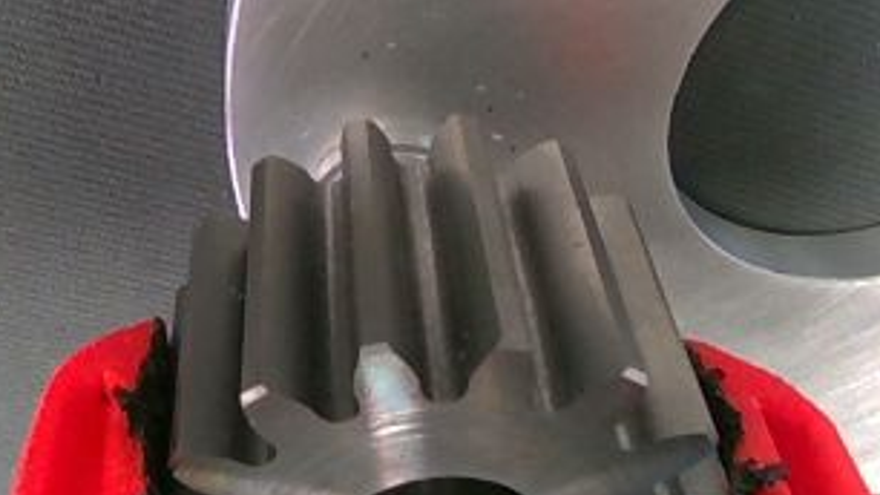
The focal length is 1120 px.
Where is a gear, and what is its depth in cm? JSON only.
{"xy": [447, 427], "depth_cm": 7.6}
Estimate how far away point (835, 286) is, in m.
0.126
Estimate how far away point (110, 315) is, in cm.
12.9
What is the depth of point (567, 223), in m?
0.087
